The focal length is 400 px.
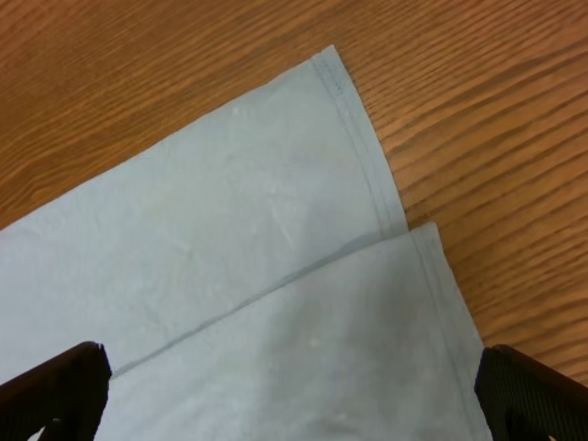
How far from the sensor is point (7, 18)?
0.948 ft

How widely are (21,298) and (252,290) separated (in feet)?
0.566

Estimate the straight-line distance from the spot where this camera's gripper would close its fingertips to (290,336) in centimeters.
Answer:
15.1

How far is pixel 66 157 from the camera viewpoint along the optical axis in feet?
0.905

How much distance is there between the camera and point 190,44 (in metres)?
0.260

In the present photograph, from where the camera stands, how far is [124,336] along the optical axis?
0.264 meters

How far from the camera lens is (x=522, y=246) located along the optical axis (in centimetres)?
21.8

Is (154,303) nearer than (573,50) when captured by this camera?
No

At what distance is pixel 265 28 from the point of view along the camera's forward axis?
9.84 inches

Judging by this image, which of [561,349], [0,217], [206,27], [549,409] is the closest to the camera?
[549,409]

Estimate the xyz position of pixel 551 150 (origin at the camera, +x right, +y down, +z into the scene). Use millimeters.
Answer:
(141, -39, 216)

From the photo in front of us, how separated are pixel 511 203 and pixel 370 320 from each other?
10.2 cm

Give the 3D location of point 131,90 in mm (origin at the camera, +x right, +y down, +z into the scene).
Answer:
(-110, -88, 267)

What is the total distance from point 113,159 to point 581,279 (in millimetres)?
292

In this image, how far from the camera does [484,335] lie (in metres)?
0.220

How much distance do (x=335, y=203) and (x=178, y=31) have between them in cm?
15.6

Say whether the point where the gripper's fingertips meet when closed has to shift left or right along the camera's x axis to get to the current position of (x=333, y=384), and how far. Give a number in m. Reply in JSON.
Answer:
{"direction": "right", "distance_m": 0.024}

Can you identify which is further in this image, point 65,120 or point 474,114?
point 65,120

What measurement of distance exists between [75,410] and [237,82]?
0.700 ft

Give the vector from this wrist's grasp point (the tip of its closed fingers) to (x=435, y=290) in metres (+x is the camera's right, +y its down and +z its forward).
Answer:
(0.081, 0.006, 0.131)

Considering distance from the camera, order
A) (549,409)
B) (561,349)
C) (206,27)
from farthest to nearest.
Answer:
1. (206,27)
2. (561,349)
3. (549,409)

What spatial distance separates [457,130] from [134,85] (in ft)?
0.688

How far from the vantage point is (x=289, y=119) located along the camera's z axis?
0.245m

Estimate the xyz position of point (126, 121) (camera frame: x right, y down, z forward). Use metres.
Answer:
(-0.113, -0.067, 0.268)

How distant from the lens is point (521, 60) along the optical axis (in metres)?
0.220

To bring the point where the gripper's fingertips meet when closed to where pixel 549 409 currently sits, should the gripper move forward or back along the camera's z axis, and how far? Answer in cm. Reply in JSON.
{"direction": "back", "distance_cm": 2.5}

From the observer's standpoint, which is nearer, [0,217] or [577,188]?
[577,188]
